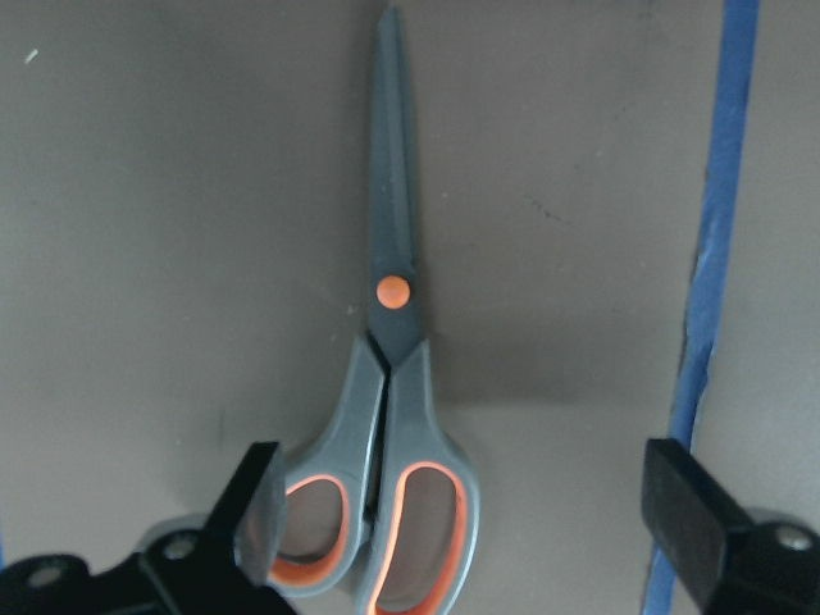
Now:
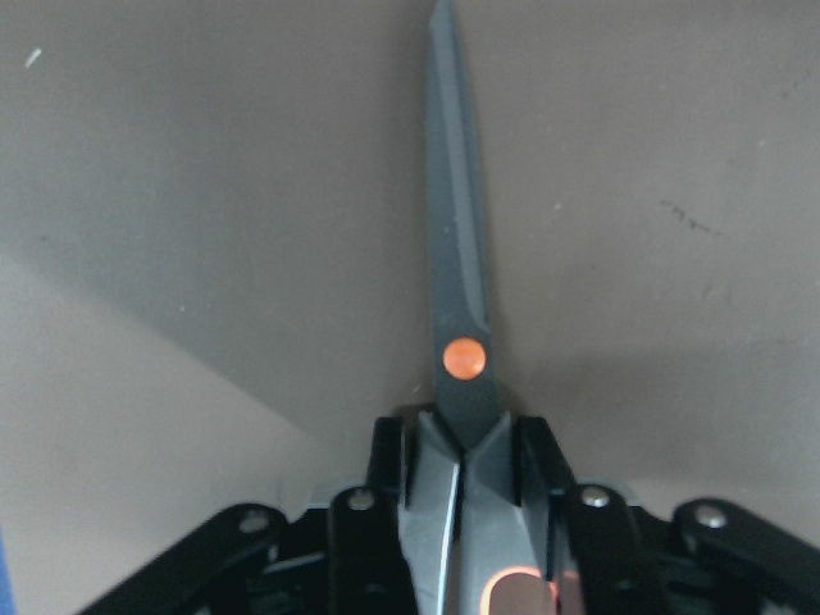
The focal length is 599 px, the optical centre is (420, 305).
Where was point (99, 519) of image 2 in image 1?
[71, 435]
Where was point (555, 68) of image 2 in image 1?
[444, 89]
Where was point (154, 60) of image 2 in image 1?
[129, 64]
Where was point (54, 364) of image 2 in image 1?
[38, 305]
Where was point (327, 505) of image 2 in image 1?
on the gripper
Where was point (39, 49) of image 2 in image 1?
[36, 49]
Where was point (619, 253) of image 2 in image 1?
[492, 234]
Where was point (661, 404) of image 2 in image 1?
[523, 354]
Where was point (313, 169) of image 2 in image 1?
[254, 157]
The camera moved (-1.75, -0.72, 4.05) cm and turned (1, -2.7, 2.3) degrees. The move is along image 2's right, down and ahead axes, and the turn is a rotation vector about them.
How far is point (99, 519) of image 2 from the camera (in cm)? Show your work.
Match in image 1: (71, 435)
Lens distortion: small
Corrected for the turn = (71, 435) rotated by (-1, 2.7, -2.3) degrees = (112, 456)
Parallax in y = 456 − 519 = -63 px
Pixels from centre = 456 − 305 = 151 px
Depth = (focal length × move down − pixels from centre × move ahead) / parallax = (599 × (-0.72) − 151 × 4.05) / (-63) = (-431.28 − 611.55) / (-63) = -1042.83 / (-63) = 16.6 cm
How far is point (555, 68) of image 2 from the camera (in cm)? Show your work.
Match in image 1: (444, 89)
Lens distortion: small
Corrected for the turn = (444, 89) rotated by (-1, 2.7, -2.3) degrees = (464, 99)
Parallax in x = 464 − 555 = -91 px
Pixels from centre = 464 − 420 = 44 px
Depth = (focal length × move right − pixels from centre × move ahead) / parallax = (599 × (-1.75) − 44 × 4.05) / (-91) = (-1048.25 − 178.2) / (-91) = -1226.45 / (-91) = 13.5 cm
